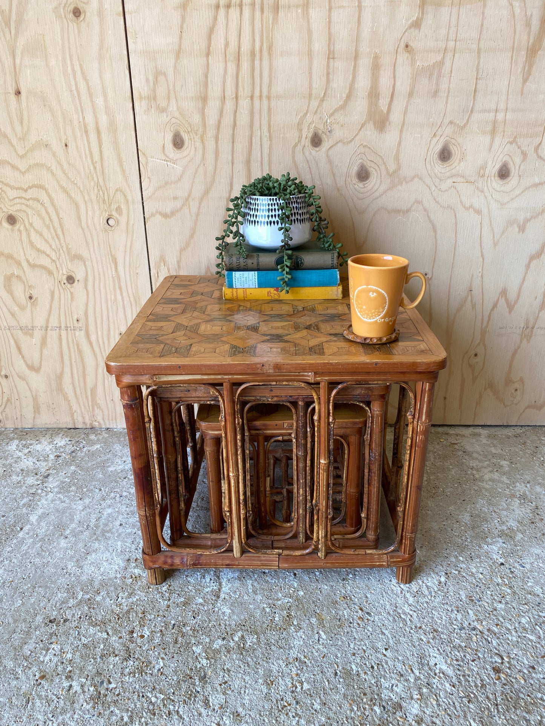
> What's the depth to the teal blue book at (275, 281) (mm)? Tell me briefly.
About 1147 mm from the camera.
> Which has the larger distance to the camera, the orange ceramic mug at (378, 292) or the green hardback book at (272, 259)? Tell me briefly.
That's the green hardback book.
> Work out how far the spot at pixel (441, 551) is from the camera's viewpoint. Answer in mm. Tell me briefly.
Close to 1128 mm.
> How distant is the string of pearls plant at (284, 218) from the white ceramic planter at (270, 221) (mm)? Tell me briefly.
It's about 24 mm.
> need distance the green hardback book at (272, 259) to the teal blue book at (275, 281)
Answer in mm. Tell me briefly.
The distance is about 36 mm.
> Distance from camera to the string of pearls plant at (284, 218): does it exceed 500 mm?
Yes
